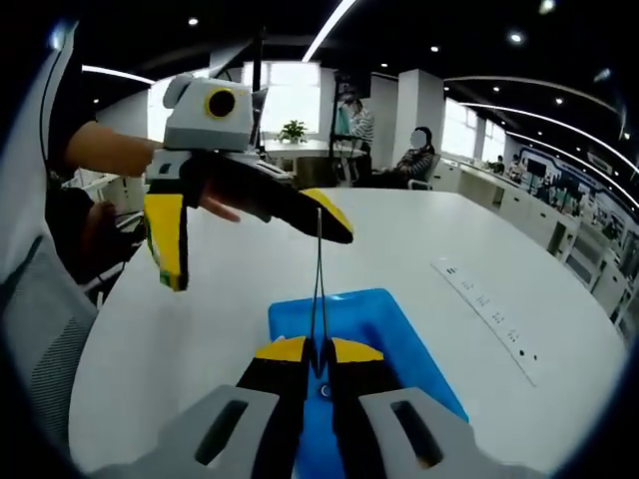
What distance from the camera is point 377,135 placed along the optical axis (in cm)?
412.6

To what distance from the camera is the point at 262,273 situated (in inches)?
11.82

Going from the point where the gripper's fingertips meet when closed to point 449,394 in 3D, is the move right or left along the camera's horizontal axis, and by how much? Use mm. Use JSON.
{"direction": "right", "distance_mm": 92}

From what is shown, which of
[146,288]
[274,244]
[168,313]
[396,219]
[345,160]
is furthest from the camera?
[345,160]

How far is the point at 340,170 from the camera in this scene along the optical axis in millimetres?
2229

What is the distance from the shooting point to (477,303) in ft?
0.822

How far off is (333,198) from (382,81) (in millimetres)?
4740

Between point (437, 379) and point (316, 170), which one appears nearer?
point (437, 379)

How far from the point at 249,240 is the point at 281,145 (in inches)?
92.86

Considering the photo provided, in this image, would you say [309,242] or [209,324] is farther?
[309,242]

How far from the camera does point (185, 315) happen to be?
0.214 m

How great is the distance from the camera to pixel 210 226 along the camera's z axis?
1.391 ft

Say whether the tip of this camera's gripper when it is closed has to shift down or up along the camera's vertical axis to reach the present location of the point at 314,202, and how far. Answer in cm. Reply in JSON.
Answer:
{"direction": "up", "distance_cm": 9.1}

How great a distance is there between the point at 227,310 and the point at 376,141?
4.813 m

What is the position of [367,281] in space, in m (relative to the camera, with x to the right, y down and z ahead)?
(0.069, 0.055, 0.298)

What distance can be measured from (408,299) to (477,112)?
6600mm

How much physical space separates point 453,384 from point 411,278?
0.180 m

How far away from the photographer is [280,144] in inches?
100.44

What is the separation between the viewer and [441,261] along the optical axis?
349 mm

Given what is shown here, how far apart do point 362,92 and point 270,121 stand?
2884 millimetres

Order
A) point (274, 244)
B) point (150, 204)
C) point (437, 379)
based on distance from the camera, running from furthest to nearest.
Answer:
point (274, 244), point (437, 379), point (150, 204)

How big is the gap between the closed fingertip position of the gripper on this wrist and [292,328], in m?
0.074

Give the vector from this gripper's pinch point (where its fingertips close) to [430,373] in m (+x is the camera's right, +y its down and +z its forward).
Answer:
(0.085, 0.043, 0.004)

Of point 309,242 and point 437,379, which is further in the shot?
point 309,242

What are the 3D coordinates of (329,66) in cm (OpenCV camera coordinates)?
(19.3, -368.5, 321.4)

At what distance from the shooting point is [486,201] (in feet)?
8.145

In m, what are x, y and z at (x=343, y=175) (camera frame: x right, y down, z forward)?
(0.257, -0.763, 2.239)
